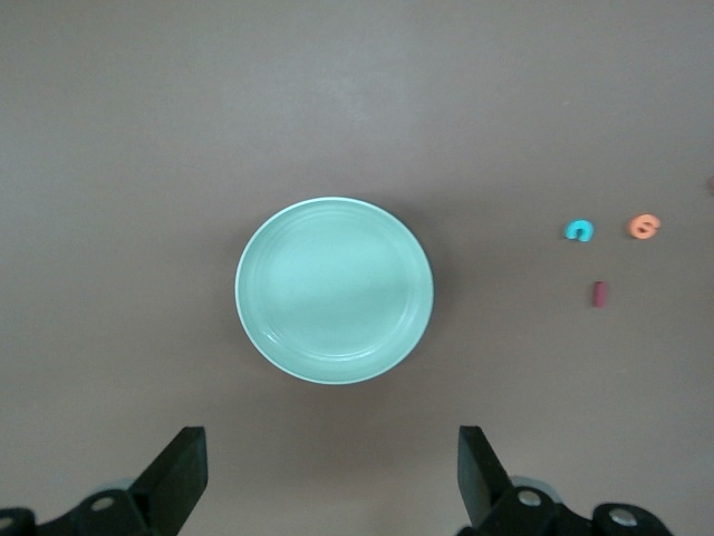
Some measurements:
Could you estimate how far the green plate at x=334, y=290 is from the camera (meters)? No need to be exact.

0.45

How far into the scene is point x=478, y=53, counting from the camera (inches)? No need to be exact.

16

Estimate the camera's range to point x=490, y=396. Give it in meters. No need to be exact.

0.50

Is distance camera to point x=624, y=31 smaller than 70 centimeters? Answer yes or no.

yes

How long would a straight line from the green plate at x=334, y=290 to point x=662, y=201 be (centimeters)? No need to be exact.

35

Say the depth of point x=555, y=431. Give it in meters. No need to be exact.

0.51

